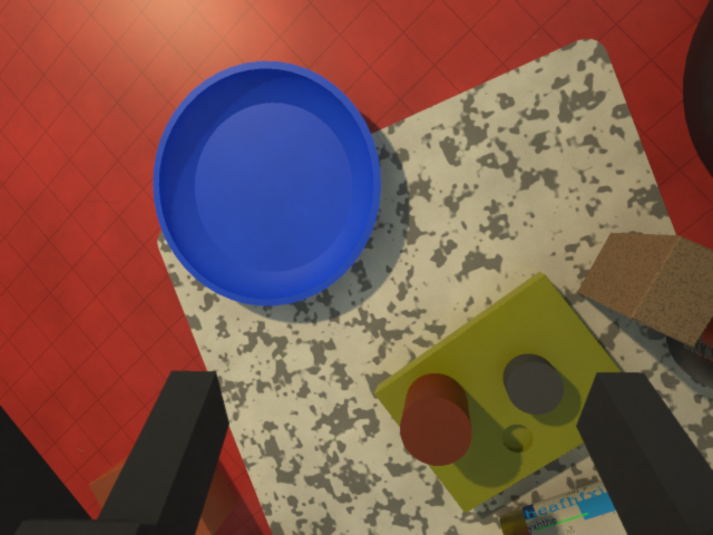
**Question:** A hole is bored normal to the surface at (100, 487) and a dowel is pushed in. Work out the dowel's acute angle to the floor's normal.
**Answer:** 0 deg

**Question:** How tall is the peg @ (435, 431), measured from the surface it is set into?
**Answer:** 4.0 centimeters

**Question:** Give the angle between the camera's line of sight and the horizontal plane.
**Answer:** 78 deg

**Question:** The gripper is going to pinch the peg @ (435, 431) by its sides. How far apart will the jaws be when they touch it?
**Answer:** 3.8 centimeters

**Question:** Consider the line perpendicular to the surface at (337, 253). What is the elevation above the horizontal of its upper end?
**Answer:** 51 deg

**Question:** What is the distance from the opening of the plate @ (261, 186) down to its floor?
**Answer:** 1.6 centimeters

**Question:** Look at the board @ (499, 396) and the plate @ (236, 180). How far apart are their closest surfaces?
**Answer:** 7.2 centimeters

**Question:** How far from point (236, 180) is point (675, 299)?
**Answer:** 25.6 centimeters

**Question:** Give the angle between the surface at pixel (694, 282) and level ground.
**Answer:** 0 deg

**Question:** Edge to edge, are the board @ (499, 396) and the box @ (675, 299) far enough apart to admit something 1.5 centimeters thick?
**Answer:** no

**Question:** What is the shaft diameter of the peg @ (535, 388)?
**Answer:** 3.0 centimeters

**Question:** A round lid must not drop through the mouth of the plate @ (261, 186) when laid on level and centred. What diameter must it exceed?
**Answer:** 14.5 centimeters

